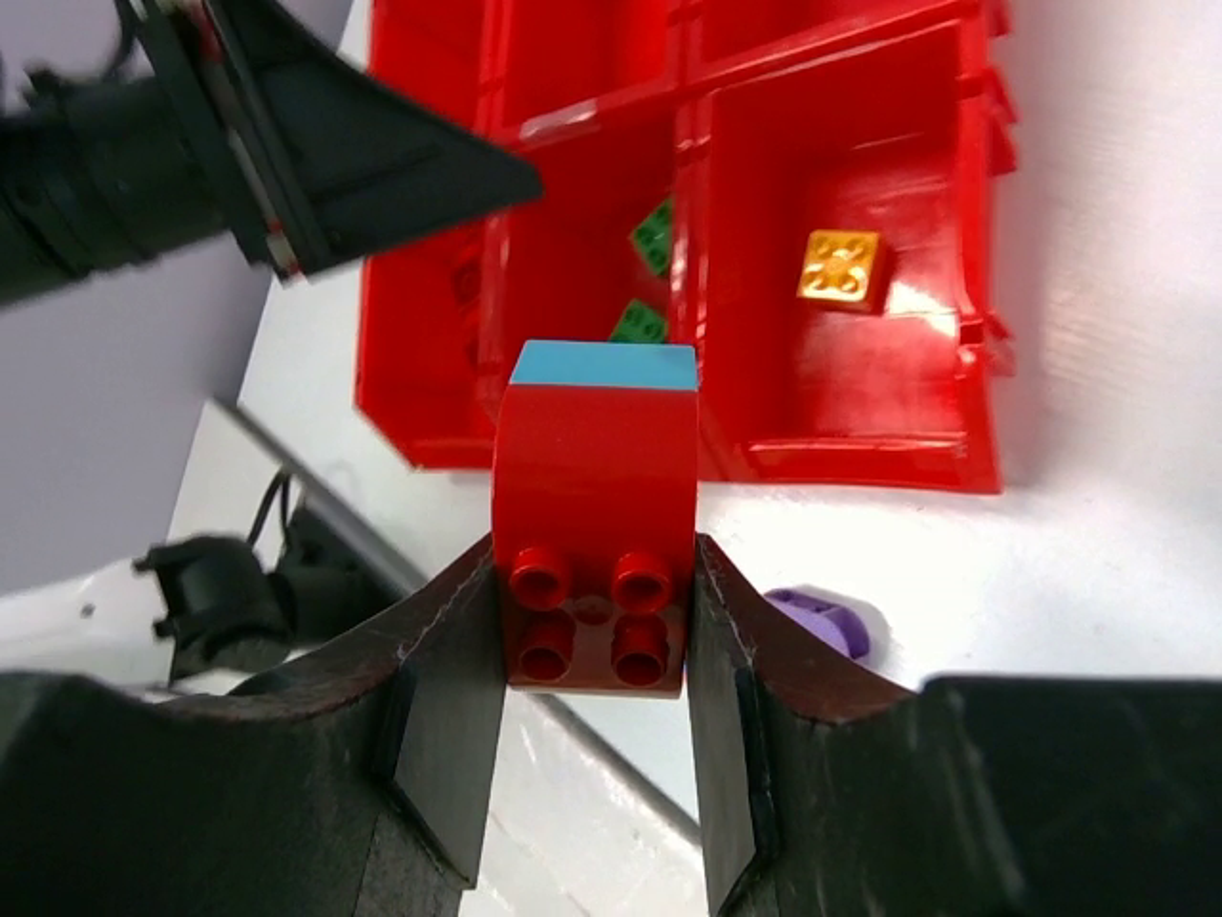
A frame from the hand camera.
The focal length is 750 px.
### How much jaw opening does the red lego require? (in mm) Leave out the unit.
32

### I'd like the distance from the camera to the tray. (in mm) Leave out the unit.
363

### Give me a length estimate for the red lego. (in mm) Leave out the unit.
64

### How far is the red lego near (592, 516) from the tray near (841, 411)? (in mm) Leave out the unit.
269

